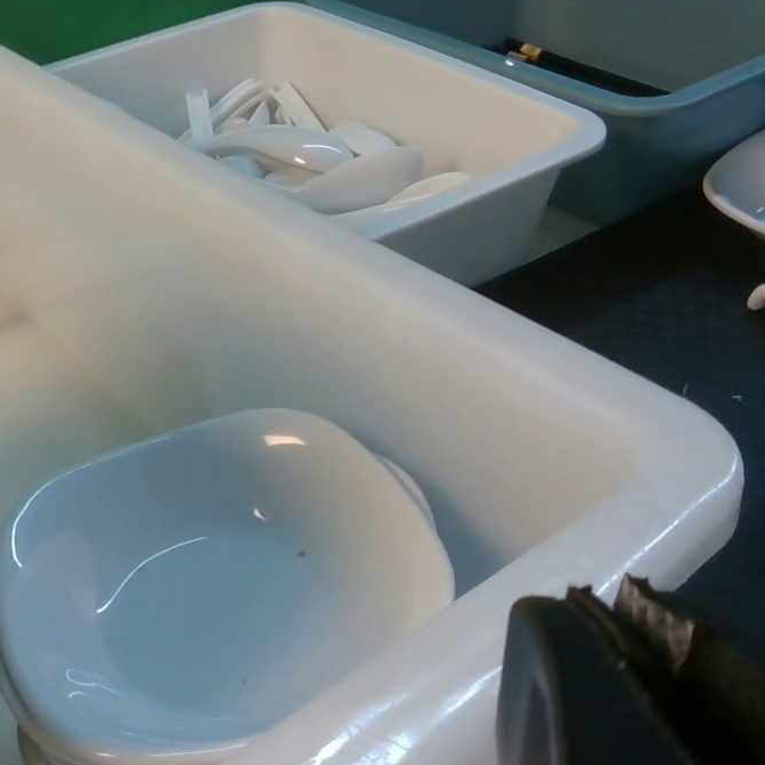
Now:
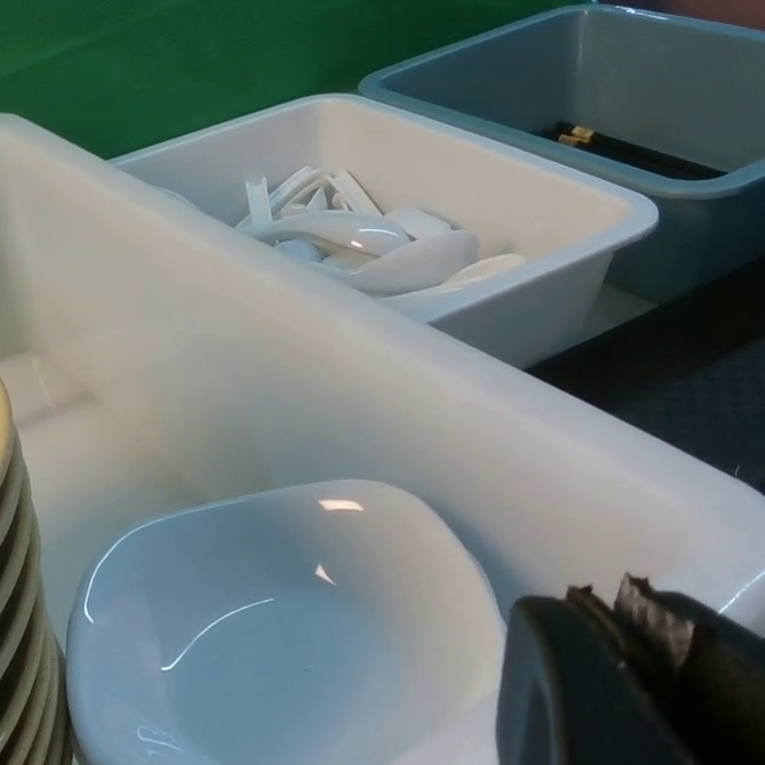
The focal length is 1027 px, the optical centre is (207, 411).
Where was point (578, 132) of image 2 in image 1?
[526, 50]
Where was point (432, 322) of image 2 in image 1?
[378, 239]
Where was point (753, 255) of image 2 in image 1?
[698, 177]
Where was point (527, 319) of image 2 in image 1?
[471, 238]
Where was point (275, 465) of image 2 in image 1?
[213, 387]
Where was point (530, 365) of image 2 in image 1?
[477, 284]
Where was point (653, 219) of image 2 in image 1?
[601, 136]
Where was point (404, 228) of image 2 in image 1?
[348, 144]
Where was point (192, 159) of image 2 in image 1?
[130, 67]
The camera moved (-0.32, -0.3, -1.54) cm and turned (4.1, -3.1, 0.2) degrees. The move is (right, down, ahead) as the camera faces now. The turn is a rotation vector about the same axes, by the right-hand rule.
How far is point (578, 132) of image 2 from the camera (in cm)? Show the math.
In image 1: (526, 50)
Lens distortion: small
Without the rotation = (526, 50) rotated by (-4.1, 3.1, -0.2) degrees = (579, 124)
Disparity in y = 124 - 132 = -8 px, too small to triangulate
Depth ≈ 81.3 cm
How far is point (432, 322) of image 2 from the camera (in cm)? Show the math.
In image 1: (378, 239)
Lens distortion: small
Without the rotation = (378, 239) rotated by (-4.1, 3.1, -0.2) degrees = (433, 312)
Disparity in y = 312 - 322 = -10 px
Pixels from centre = 312 - 411 = -99 px
Depth = (focal length * move down - pixels from centre * move ahead) / disparity = (1027 * (-0.3) - (-99) * (-1.54)) / (-10) = (-308.1 - 152.46) / (-10) = -460.56 / (-10) = 46.1 cm
